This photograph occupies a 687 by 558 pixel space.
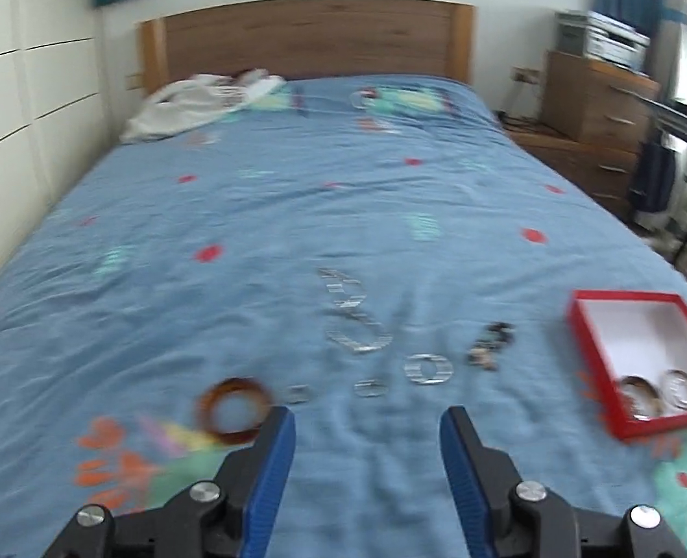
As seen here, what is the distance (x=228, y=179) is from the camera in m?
0.850

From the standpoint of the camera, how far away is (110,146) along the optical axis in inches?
69.69

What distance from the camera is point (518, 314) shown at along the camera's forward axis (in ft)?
1.553

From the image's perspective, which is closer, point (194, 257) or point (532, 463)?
point (532, 463)

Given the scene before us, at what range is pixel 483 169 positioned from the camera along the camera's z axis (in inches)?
36.41

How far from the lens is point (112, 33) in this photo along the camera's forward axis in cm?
145.3

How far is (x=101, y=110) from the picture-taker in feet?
5.353

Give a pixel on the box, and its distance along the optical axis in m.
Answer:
[654, 300], 0.450 m

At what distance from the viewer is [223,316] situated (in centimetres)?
47.0

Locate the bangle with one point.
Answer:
(235,404)

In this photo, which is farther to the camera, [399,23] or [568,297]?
[399,23]

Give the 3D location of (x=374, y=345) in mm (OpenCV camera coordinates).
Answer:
(34, 73, 434)

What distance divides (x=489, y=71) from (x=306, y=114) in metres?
1.069

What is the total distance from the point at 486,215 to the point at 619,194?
1.608 m

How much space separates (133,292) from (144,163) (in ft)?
2.231

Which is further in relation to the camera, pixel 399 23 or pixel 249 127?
pixel 399 23

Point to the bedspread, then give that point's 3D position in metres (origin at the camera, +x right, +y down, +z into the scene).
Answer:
[257,213], at (-0.153, -0.119, 0.697)

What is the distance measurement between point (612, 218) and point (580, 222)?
0.481 ft

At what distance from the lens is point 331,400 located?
0.380m

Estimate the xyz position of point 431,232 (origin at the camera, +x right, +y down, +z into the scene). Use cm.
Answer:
(14.3, -7.8, 64.4)
